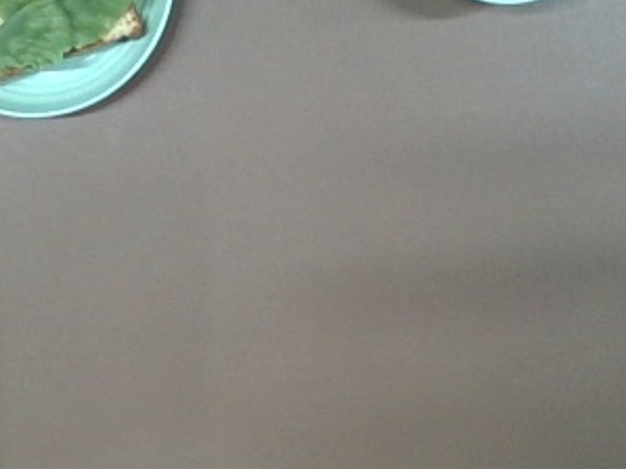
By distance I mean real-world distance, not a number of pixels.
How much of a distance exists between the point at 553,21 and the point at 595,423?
303 millimetres

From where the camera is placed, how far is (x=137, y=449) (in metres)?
0.621

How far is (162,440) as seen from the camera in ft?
2.037

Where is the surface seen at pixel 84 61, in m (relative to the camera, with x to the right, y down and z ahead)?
(-0.160, -0.120, 0.553)

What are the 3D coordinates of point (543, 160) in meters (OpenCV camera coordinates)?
(0.162, -0.053, 0.601)

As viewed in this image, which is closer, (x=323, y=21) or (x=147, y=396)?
(x=323, y=21)

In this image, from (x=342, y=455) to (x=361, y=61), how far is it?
0.978 feet

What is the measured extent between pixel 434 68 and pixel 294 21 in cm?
10.3

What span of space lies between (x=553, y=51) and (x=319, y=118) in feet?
0.554

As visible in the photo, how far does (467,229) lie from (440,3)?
16.1cm

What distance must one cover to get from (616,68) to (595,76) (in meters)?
0.015

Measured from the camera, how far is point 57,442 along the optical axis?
2.018 ft

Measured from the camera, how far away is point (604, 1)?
583 millimetres

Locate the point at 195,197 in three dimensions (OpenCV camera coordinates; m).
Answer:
(-0.086, -0.027, 0.585)

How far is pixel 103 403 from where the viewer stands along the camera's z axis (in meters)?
0.611

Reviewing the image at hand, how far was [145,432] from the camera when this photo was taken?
2.030 feet

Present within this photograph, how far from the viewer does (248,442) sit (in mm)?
626

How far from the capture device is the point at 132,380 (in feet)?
1.999

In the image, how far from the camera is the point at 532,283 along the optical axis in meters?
0.619
